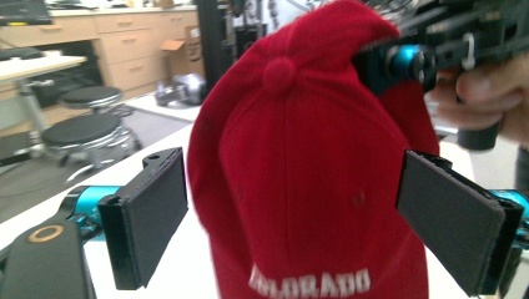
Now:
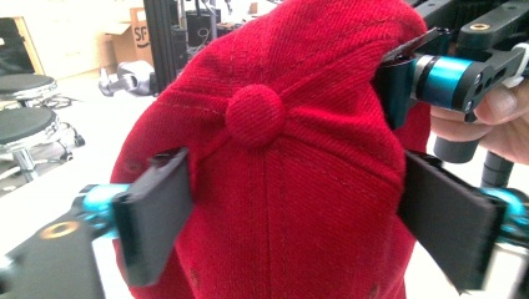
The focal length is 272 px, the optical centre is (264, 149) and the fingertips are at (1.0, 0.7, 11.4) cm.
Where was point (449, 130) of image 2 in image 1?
[460, 119]
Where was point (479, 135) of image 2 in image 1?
[490, 123]
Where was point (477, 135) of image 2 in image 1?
[488, 123]
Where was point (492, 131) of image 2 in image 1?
[504, 120]
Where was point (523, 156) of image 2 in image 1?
out of view
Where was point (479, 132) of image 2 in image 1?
[489, 120]
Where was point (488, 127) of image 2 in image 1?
[496, 115]
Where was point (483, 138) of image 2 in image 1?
[500, 128]
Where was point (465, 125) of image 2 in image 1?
[473, 113]
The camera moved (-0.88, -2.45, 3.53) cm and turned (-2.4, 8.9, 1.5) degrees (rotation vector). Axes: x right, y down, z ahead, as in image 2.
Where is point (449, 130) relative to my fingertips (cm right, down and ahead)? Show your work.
Same point in image 1: (460, 119)
Lens distortion: small
Corrected for the turn = (460, 119) rotated by (2.4, -8.9, -1.5) degrees = (402, 106)
Disparity in x = 402 - 449 = -47 px
Pixels from centre = 402 - 264 = 138 px
Depth = (focal length * move right - pixels from centre * move ahead) / disparity = (272 * (-0.88) - 138 * 3.53) / (-47) = (-239.36 - 487.14) / (-47) = -726.5 / (-47) = 15.5 cm
Right of the camera = (x - centre x) * depth / focal length = (449 - 264) * 15.5 / 272 = 10.5 cm
Down from the camera = (y - centre y) * depth / focal length = (130 - 149) * 15.5 / 272 = -1.1 cm
Offset = (right, down, depth) - fingertips = (10.5, -1.1, 15.5) - (1.0, 0.7, 11.4) = (9.5, -1.8, 4.1) cm
Between the fingers? no
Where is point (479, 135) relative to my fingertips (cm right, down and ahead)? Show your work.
Same point in image 1: (490, 123)
Lens distortion: small
Corrected for the turn = (490, 123) rotated by (2.4, -8.9, -1.5) degrees = (426, 110)
Disparity in x = 426 - 479 = -53 px
Pixels from centre = 426 - 264 = 162 px
Depth = (focal length * move right - pixels from centre * move ahead) / disparity = (272 * (-0.88) - 162 * 3.53) / (-53) = (-239.36 - 571.86) / (-53) = -811.22 / (-53) = 15.3 cm
Right of the camera: about 12.3 cm
Down from the camera: about -0.8 cm
Offset = (right, down, depth) - fingertips = (12.3, -0.8, 15.3) - (1.0, 0.7, 11.4) = (11.3, -1.5, 3.9) cm
Between the fingers? no
